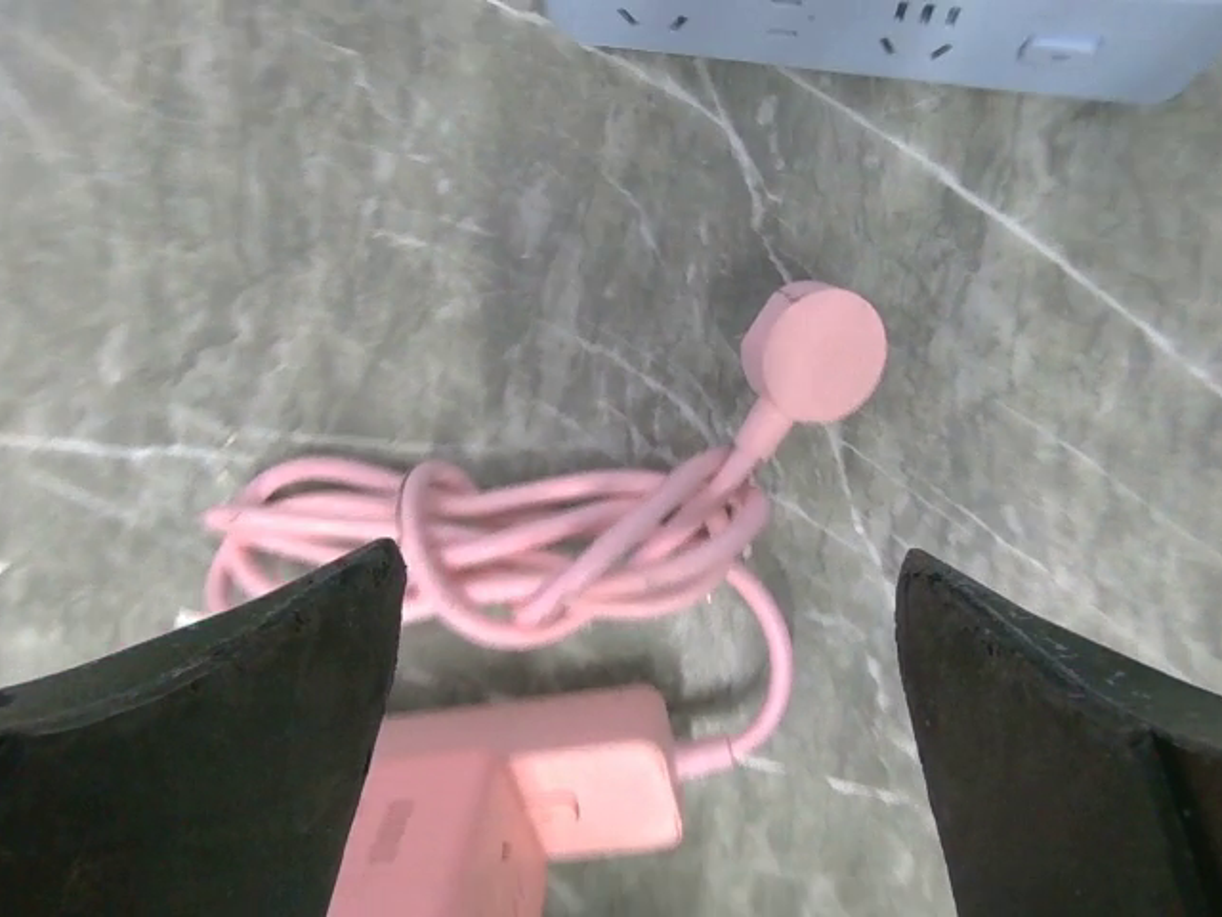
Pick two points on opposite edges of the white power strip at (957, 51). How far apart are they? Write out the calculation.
Physical size ≈ 15.5 cm
Edges: (642, 51), (1221, 51)
Size in the image = 1221 - 642 = 579 px
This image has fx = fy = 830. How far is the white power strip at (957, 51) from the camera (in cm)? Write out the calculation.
Distance from the camera = focal length * physical size / size in the image = 830 * 15.5 / 579 = 22.2 cm
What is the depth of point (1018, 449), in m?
0.251
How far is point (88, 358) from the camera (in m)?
0.267
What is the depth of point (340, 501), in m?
0.253
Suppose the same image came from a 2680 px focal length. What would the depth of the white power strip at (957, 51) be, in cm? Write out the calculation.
Distance from the camera = focal length * physical size / size in the image = 2680 * 15.5 / 579 = 71.7 cm
